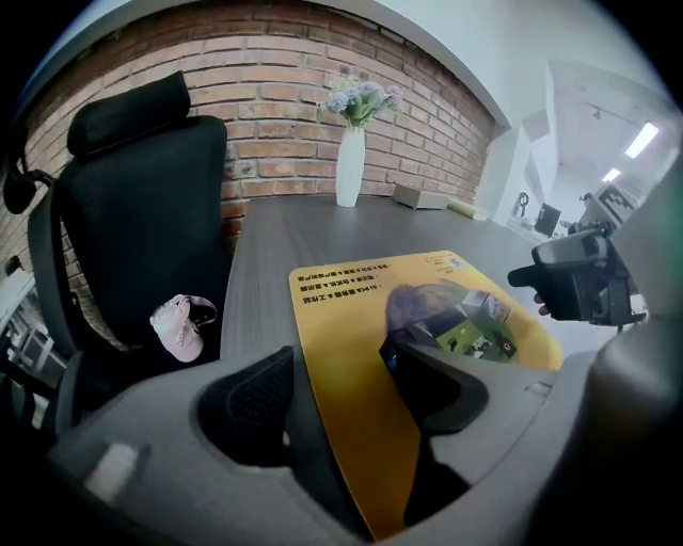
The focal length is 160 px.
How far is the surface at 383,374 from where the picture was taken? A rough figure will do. Depth: 10 cm.
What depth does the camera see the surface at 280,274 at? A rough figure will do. 18 cm.
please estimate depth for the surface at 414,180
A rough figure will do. Roughly 67 cm from the viewpoint.
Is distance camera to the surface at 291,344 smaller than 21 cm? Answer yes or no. Yes
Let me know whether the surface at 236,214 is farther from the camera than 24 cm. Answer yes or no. Yes
